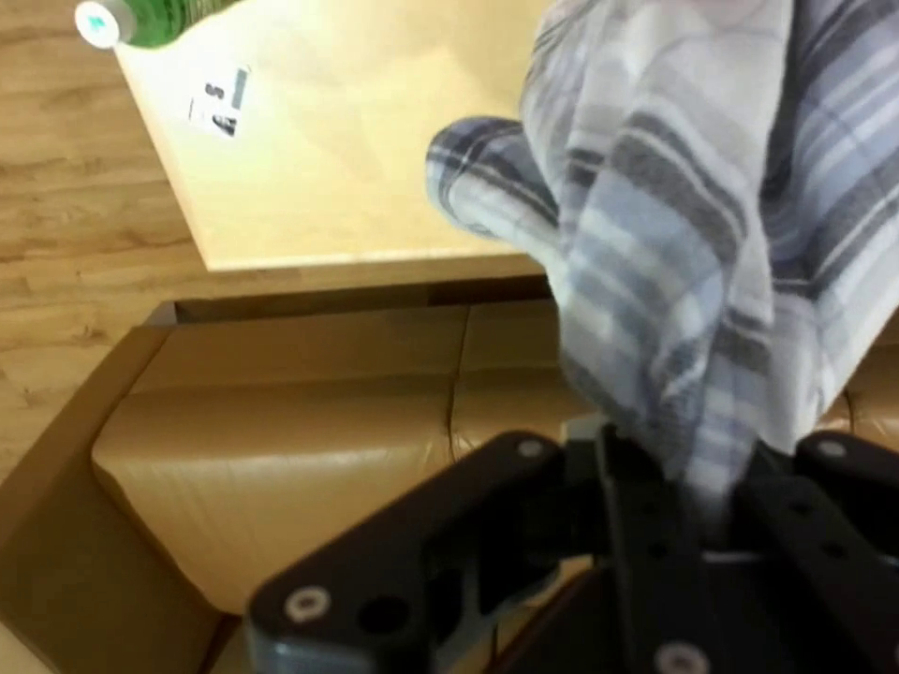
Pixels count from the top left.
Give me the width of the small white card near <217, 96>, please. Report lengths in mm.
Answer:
Maybe 54 millimetres.
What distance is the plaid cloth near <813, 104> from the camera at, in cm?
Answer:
It's about 15.8 centimetres away.
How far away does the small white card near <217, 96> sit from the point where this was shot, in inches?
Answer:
The camera is 28.6 inches from the small white card near <217, 96>.
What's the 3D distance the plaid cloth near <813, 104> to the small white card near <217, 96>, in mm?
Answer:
About 713 millimetres, straight-line.
